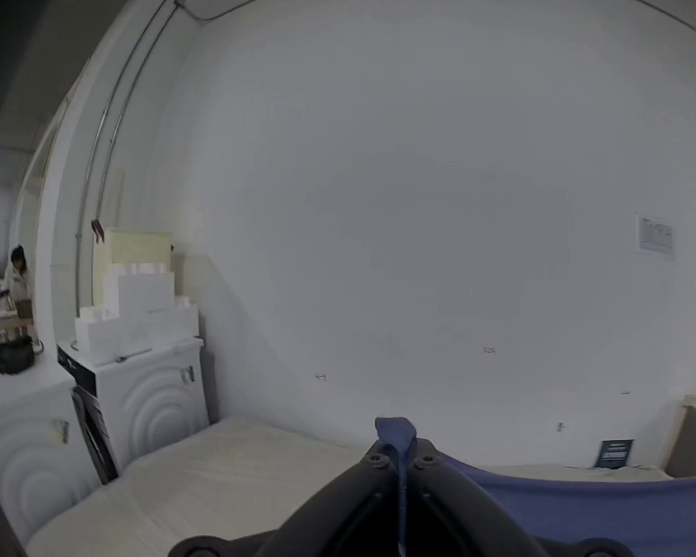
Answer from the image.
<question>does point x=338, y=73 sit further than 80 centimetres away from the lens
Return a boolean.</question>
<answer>true</answer>
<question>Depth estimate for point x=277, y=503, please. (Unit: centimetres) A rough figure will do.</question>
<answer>67 centimetres</answer>
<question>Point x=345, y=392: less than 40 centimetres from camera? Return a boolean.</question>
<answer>false</answer>
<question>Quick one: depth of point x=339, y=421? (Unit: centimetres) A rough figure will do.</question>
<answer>111 centimetres</answer>
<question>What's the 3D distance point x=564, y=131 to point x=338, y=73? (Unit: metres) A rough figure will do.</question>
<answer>0.99 metres</answer>
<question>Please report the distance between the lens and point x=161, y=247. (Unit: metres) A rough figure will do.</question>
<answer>1.23 metres</answer>
